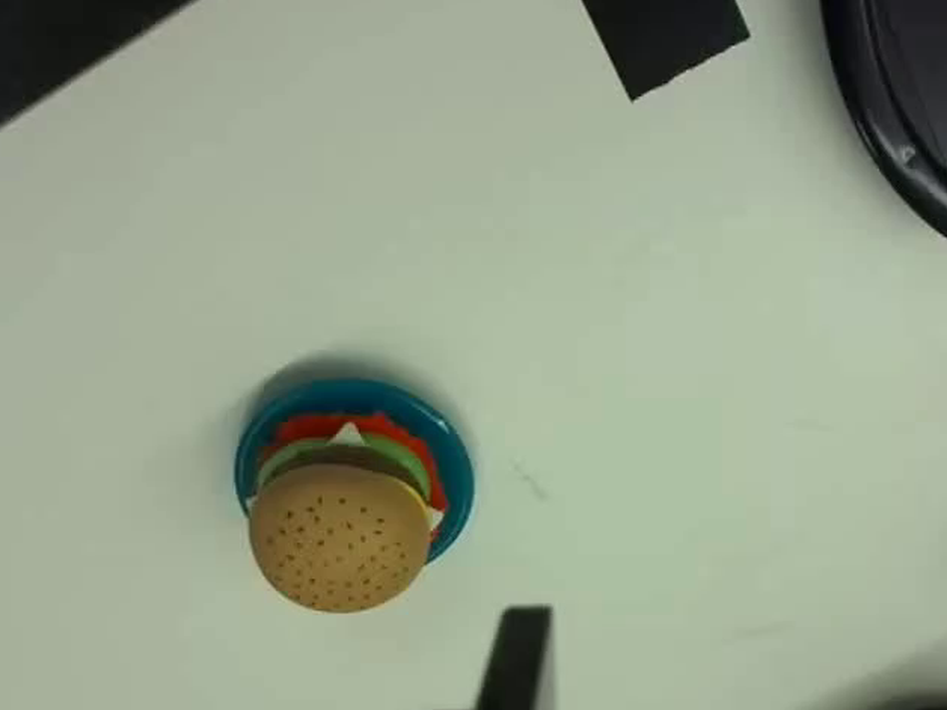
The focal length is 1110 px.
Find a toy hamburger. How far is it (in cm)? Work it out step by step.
Location: (355, 466)
Edges: (329, 380), (383, 601)
Apparent span = sqrt((383 - 329)**2 + (601 - 380)**2) = 228 px
Physical span ~ 9.3 cm
Distance = focal length * physical span / apparent span = 1110 * 9.3 / 228 = 45.3 cm
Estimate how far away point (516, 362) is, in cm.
46.3
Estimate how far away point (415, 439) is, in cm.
45.6
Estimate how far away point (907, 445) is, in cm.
49.3
